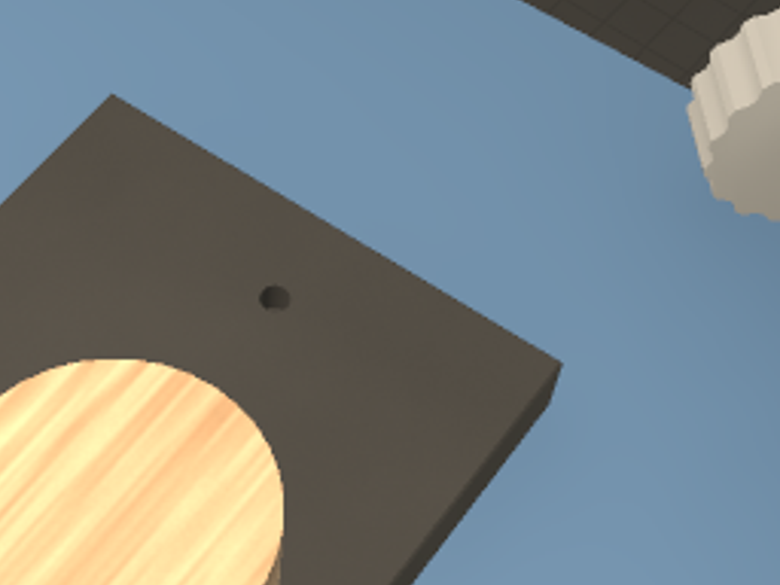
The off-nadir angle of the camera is 35 deg.
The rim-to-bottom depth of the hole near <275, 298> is 0.7 cm.
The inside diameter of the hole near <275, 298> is 0.6 cm.
